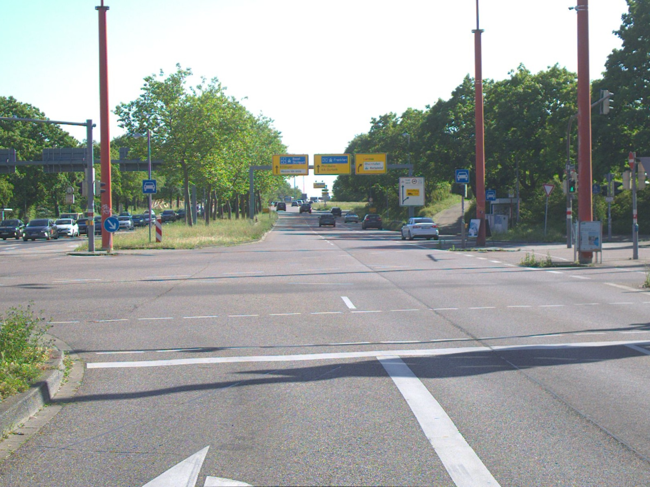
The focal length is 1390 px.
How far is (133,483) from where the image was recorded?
7954 mm

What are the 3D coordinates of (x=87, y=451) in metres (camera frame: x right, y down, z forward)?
(-1.54, 1.35, 9.03)

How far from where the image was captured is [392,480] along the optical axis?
808cm

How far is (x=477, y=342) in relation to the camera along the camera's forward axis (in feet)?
55.4

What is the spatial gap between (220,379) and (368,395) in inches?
69.0

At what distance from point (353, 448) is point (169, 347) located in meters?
7.29

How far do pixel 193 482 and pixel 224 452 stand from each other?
3.46ft

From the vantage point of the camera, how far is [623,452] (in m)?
8.97

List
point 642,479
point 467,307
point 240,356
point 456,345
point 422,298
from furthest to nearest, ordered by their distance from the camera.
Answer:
1. point 422,298
2. point 467,307
3. point 456,345
4. point 240,356
5. point 642,479

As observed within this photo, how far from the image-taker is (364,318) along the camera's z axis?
21.0 meters

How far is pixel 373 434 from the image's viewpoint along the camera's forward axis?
9.70m

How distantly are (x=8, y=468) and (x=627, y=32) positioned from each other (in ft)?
241

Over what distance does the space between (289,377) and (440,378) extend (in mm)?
1420

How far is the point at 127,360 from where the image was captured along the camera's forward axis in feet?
47.9

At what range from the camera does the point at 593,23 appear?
42.5 metres

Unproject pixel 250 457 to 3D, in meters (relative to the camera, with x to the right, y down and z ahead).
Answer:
(-0.47, 1.35, 8.80)

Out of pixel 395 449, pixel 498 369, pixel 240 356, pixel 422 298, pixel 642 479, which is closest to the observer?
pixel 642 479

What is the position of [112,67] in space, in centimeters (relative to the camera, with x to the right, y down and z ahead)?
(-886, -728, 5787)

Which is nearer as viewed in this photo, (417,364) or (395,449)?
(395,449)

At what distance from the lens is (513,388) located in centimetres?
1230

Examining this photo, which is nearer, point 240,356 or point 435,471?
point 435,471

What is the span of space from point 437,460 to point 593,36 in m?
35.4

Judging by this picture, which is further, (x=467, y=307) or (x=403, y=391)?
(x=467, y=307)
